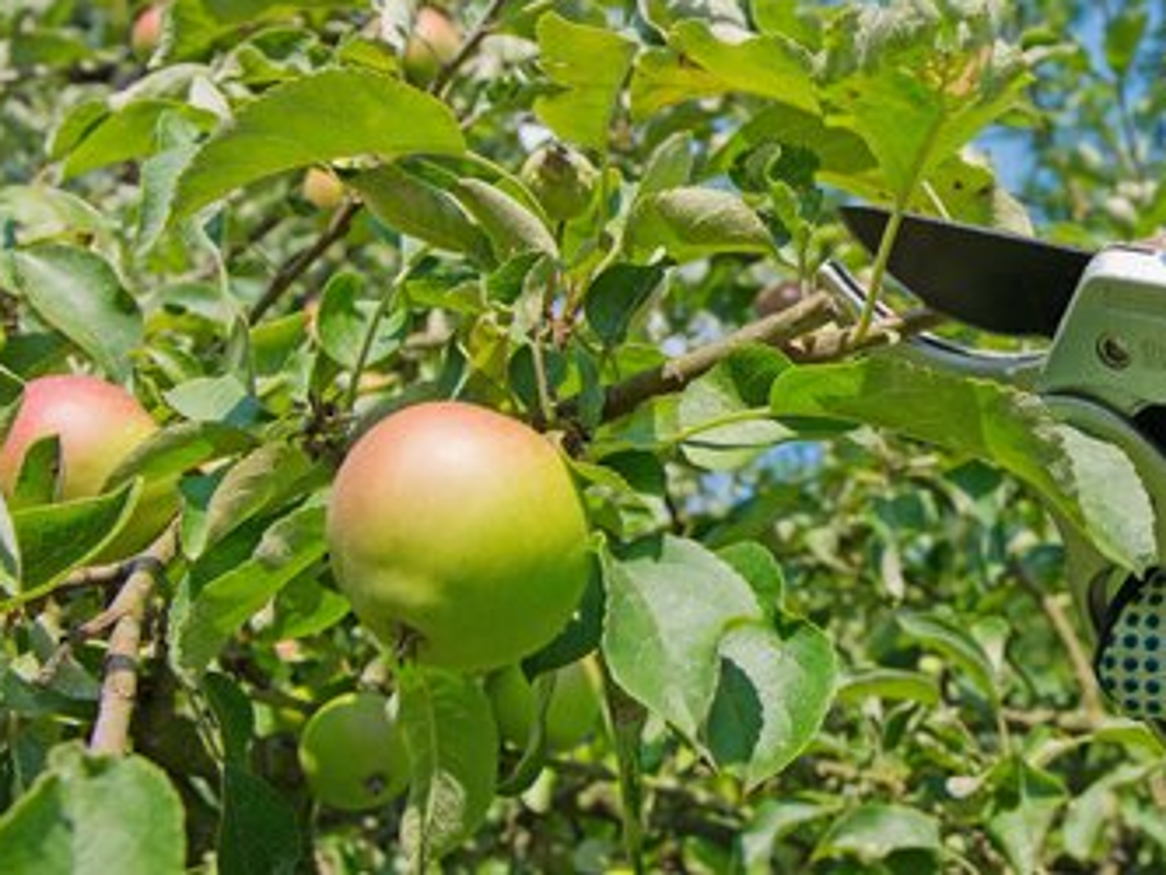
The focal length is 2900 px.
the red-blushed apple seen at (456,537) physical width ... 5.8 cm
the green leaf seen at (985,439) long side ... 8.0 cm
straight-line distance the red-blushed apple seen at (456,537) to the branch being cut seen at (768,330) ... 13.0 cm
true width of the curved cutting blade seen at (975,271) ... 2.2 cm
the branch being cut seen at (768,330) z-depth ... 71.5 cm
